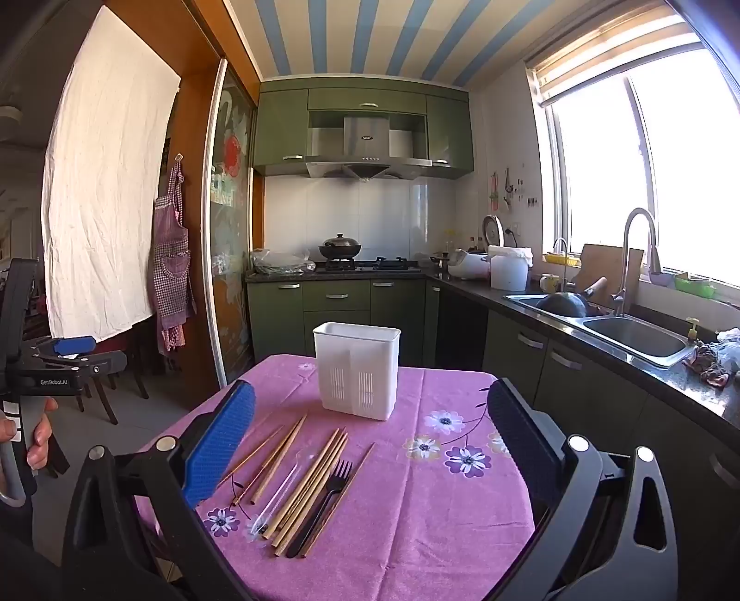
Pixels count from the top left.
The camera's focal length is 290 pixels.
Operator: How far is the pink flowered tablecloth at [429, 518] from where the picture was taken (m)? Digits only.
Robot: 0.27
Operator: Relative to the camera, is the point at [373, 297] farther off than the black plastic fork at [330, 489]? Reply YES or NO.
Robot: YES
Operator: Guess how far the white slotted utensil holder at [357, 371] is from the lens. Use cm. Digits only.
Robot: 47
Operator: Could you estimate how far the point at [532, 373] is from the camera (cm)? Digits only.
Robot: 83
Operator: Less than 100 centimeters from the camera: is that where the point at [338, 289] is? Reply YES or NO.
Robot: NO
